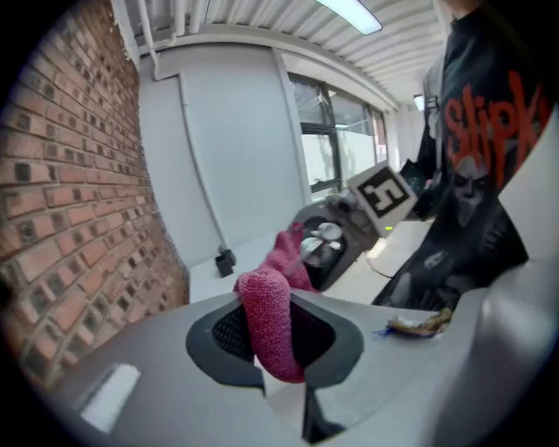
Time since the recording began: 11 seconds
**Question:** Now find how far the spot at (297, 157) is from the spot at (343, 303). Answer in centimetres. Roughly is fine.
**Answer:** 139 cm.

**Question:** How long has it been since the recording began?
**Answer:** It has been 11 seconds since the recording began.

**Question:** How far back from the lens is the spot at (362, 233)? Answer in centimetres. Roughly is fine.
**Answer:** 17 cm.

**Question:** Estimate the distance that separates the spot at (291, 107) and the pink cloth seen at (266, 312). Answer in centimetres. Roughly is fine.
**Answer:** 156 cm.

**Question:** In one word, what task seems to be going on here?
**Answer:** Grasping

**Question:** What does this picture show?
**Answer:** A wrist-camera view shows a dark gripper with a fuzzy pink item over a pale surface, in a room with a brick wall, a window and a person in a dark printed top.

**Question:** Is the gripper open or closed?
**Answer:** Closed on an item

